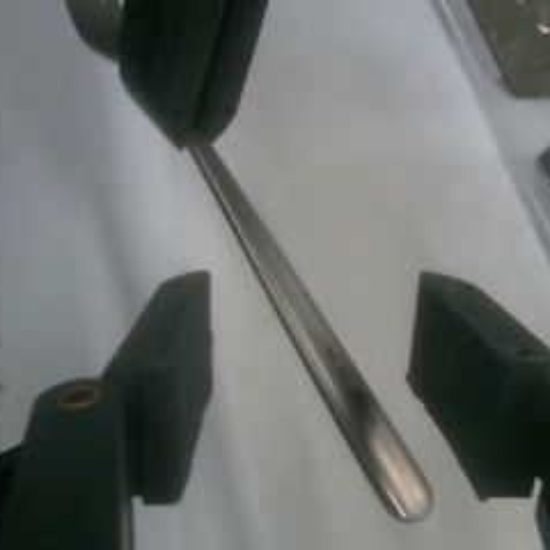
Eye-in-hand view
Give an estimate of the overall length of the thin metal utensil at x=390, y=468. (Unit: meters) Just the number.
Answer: 0.102
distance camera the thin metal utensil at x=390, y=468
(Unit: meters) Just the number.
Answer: 0.100
